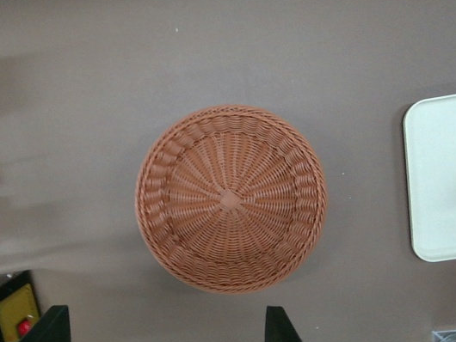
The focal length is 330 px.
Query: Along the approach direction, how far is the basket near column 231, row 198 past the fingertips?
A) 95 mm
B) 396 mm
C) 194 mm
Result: B)
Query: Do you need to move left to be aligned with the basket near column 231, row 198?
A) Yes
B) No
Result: B)
